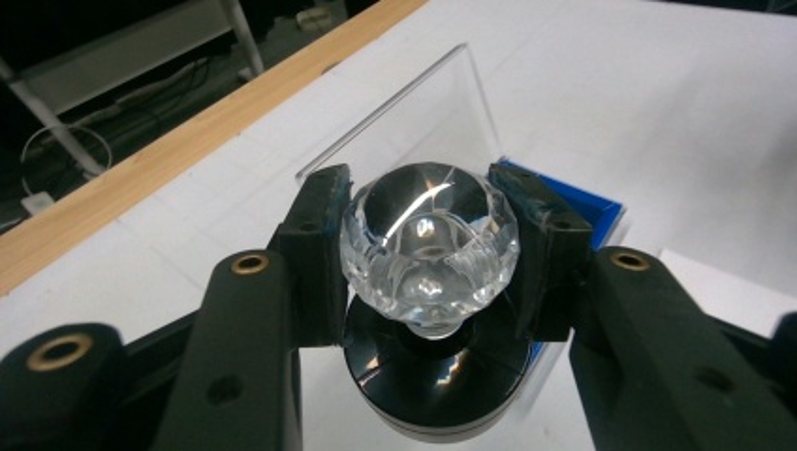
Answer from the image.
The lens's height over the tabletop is 21 centimeters.
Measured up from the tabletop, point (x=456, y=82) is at 8 centimeters.
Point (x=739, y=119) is 0 centimeters above the tabletop.
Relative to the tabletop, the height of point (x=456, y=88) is 7 centimeters.
